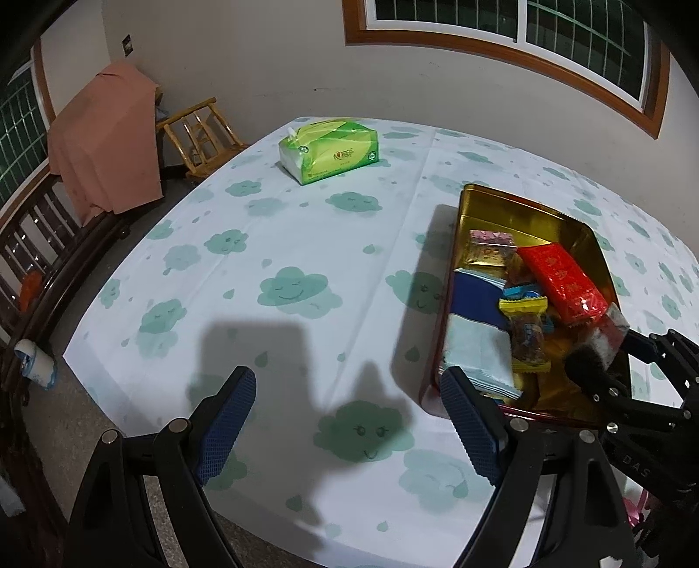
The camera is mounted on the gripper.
depth of the tin at pixel (x=485, y=206):
26.9 cm
the cloud-print table at pixel (x=284, y=245) distance from the tin at pixel (x=485, y=206):
23.4 cm
spatial distance the green tissue pack at pixel (x=329, y=150) to the wooden chair at pixel (x=199, y=135):
144.5 cm
the spot at pixel (x=260, y=488) ↔ the spot at pixel (x=491, y=196) distance:
35.1 cm
Distance (the spot at pixel (x=167, y=255), the spot at pixel (x=324, y=167)):
25.0 cm
camera-nearest of the wooden chair at pixel (x=199, y=135) and the spot at pixel (x=491, y=196):
The spot at pixel (x=491, y=196)
